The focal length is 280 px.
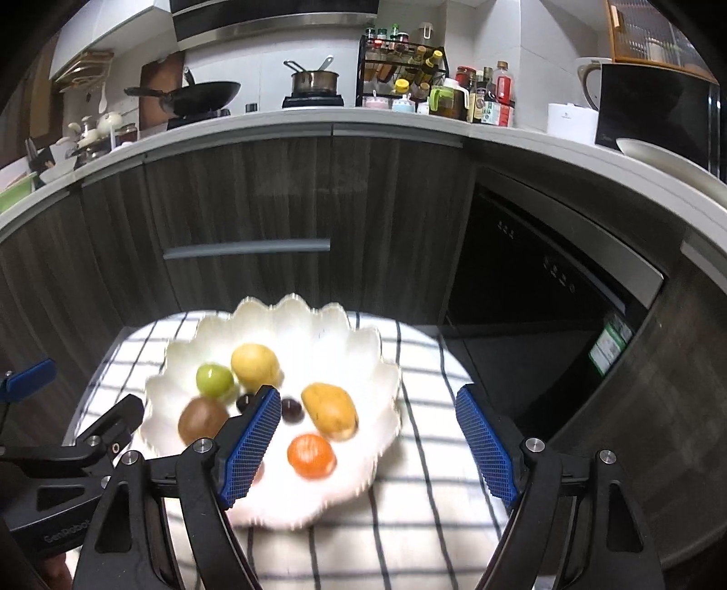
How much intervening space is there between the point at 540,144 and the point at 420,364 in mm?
439

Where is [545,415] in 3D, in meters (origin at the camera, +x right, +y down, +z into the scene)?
(0.343, 0.198, 0.439)

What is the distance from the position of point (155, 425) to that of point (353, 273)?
0.735 metres

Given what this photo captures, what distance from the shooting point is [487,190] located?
631 millimetres

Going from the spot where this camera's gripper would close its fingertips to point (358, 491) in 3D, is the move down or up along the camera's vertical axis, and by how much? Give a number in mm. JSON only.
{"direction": "down", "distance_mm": 100}

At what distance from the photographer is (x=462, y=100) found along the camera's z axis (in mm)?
750

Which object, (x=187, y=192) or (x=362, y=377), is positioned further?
(x=187, y=192)

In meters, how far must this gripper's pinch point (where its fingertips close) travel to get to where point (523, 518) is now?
0.092

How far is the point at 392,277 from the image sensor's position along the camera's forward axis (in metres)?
0.909

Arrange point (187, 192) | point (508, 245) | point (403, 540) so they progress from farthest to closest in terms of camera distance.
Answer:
1. point (187, 192)
2. point (508, 245)
3. point (403, 540)

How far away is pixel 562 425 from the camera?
0.385 m

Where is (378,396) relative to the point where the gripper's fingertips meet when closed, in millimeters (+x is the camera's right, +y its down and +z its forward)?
(10, 51, 159)

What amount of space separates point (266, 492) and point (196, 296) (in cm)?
85.8

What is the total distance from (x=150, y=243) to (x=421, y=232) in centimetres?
90.6

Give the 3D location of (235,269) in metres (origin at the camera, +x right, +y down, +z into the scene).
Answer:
(-0.428, -0.141, 0.826)

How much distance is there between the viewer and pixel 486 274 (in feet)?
2.236

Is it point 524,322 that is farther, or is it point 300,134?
point 300,134

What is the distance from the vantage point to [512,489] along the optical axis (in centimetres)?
6.0

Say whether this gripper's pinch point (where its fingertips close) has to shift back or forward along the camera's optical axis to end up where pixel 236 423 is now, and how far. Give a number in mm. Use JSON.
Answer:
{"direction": "back", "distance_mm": 44}

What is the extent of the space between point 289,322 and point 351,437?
0.173 metres

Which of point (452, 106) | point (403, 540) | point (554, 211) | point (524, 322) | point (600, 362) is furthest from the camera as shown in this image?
point (452, 106)

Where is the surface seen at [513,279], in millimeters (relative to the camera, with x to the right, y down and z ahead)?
(321, -75, 561)

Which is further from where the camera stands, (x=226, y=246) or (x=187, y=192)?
(x=226, y=246)

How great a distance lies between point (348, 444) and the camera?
0.272 meters

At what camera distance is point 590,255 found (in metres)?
0.327

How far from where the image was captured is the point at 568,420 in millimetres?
372

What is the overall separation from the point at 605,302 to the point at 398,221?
0.608 metres
